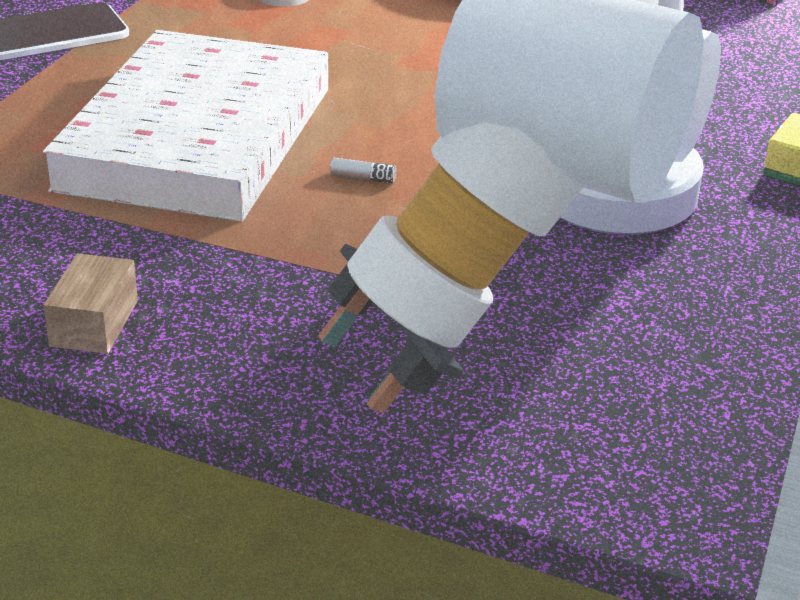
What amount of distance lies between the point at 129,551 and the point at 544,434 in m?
1.28

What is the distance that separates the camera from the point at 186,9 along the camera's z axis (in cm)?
139.6

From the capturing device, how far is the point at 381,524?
6.907 feet

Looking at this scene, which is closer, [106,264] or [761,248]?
[106,264]

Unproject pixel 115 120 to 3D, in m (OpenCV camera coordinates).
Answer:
(-0.223, -0.141, 1.131)

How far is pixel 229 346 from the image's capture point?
952mm

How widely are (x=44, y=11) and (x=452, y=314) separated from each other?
77.0cm

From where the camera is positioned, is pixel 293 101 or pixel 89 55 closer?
pixel 293 101

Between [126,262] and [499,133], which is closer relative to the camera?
[499,133]

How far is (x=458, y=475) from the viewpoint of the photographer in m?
0.85

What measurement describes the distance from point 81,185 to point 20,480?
3.834ft

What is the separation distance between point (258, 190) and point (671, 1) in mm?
340

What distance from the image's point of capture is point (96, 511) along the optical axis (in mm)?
2113

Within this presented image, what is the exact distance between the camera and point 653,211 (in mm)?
1066

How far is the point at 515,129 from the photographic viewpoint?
0.71 meters

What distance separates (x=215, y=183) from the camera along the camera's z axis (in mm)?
1069

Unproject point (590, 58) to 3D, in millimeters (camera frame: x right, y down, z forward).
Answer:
(91, -115, 689)
